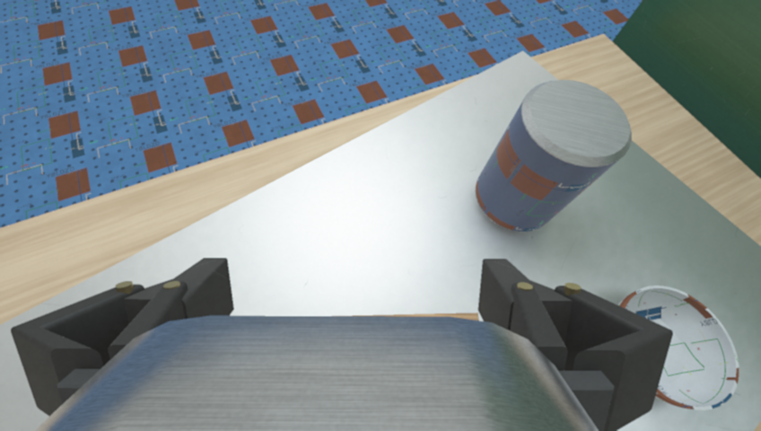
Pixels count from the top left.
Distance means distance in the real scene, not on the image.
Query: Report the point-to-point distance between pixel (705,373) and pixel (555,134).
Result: ~21.5 centimeters.
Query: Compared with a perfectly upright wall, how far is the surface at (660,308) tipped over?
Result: ~45°.
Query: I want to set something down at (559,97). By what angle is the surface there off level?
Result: ~0°.
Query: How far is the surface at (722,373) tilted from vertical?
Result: ~14°.
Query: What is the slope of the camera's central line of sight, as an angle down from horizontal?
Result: ~63°.
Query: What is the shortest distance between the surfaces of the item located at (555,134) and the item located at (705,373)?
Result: ~7.9 centimeters.
